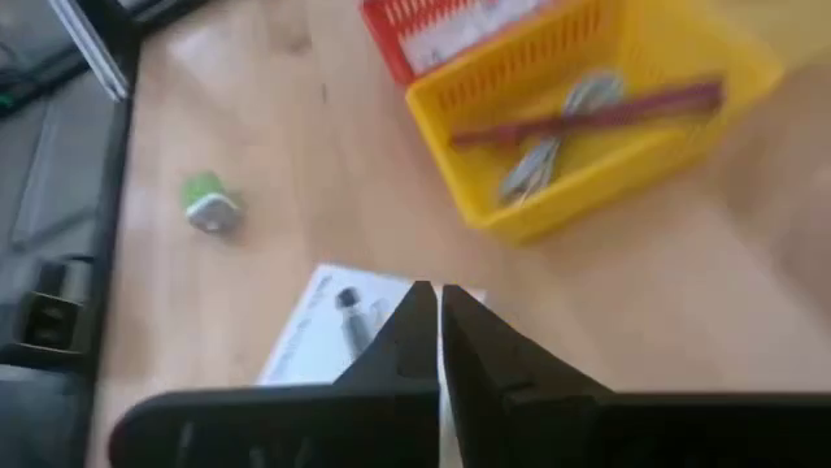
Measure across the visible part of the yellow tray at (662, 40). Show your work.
True size ≈ 15.8 cm
Edges: (442, 173), (735, 30)
Apparent size = √((735 − 442)² + (173 − 30)²) = 326 px
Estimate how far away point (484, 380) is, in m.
0.076
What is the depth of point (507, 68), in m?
0.267
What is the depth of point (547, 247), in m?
0.244
